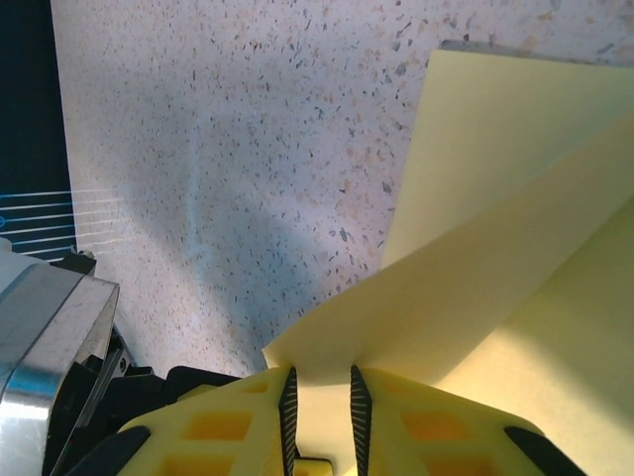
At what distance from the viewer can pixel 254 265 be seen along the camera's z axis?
0.640 feet

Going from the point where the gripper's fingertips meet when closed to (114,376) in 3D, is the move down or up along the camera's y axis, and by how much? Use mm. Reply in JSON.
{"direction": "down", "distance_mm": 21}

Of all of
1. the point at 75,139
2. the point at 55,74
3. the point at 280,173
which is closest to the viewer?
the point at 280,173

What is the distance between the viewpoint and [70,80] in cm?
44.5

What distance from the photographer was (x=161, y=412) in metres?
0.067

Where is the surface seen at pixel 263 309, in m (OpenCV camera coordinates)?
(-0.028, 0.034, 0.196)

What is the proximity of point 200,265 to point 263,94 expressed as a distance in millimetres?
122

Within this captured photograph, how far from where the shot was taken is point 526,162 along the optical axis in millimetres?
92

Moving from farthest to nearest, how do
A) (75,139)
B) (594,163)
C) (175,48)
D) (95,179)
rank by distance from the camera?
(75,139), (95,179), (175,48), (594,163)

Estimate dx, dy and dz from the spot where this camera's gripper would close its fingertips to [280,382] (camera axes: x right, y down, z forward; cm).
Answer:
(-0.9, -0.6, -1.4)

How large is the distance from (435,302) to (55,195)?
2.105 feet

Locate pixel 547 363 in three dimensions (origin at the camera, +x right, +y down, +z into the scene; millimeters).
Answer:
(57, 30, 96)

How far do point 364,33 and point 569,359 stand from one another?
109 millimetres

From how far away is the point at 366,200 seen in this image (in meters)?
0.132

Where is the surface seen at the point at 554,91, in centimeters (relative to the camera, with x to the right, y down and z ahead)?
(5.2, -3.3, 8.5)

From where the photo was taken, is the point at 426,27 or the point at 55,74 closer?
the point at 426,27

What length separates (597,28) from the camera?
0.078 meters

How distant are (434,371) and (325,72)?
0.105 m

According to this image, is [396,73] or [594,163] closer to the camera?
[594,163]

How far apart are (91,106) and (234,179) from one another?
289 millimetres

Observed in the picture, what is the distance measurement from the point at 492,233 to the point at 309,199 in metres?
0.086

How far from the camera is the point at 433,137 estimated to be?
0.109 meters

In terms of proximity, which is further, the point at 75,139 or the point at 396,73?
the point at 75,139

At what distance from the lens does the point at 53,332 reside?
0.296 feet

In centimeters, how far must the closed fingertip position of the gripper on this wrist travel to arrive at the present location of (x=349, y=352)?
1.0

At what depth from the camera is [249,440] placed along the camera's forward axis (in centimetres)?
5.8

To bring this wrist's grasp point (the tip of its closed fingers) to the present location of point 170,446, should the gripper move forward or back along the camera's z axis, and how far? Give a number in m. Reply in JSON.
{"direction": "back", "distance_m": 0.036}
